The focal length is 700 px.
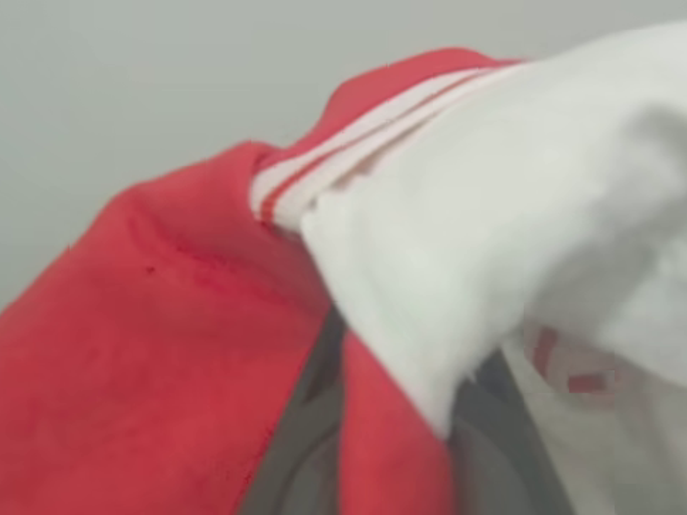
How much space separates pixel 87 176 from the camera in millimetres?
642

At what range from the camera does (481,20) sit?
47.4cm

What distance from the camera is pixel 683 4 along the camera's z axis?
0.430 meters

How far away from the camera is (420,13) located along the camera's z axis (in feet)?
1.584

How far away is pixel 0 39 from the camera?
0.591 metres

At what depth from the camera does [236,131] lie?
0.574 m

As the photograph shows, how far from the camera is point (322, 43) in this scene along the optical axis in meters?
0.515

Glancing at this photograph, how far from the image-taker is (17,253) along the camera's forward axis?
0.718 m
